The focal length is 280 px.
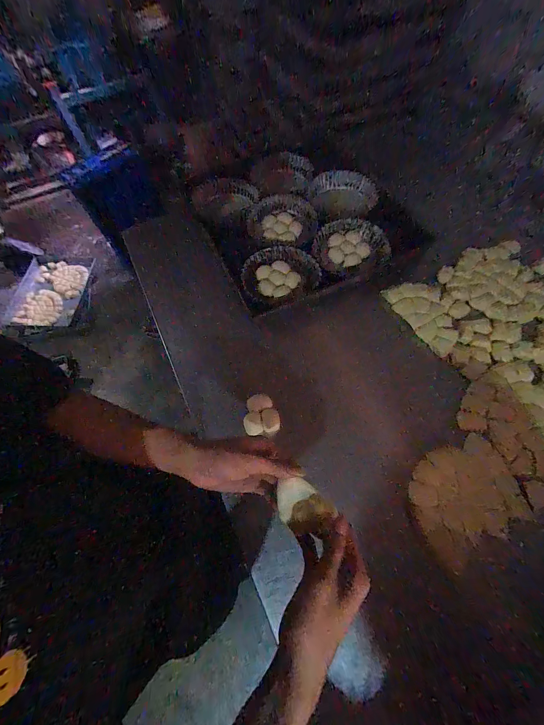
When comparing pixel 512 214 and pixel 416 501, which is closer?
pixel 416 501

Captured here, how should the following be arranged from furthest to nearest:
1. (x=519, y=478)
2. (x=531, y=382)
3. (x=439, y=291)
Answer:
(x=439, y=291), (x=531, y=382), (x=519, y=478)

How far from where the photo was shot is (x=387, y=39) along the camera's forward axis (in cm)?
39.2

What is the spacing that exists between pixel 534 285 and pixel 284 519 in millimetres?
688

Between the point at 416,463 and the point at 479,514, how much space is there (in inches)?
4.21

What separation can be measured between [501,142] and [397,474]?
2.132 ft

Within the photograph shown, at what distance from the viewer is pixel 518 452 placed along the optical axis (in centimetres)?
47.4

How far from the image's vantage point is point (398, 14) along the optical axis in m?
0.36

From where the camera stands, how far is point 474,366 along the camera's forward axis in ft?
1.77

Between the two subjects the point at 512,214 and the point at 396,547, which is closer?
the point at 396,547

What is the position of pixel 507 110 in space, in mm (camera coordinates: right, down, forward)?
(408, -438, 494)

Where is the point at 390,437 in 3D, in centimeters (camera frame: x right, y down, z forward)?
(22.3, 14.2, 53.6)

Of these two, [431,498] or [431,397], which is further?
[431,397]

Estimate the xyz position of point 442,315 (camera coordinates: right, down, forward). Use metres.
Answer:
(0.346, -0.095, 0.577)

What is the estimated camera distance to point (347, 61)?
39.8cm

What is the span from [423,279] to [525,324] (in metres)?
0.21

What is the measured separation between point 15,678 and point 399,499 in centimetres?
48.6

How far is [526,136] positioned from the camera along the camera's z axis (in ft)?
1.74

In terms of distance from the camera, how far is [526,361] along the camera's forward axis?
0.53 meters

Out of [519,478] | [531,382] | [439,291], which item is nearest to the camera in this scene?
[519,478]

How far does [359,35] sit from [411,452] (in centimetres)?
61.9

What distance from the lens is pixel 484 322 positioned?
0.57 metres

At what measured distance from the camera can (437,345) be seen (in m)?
0.56
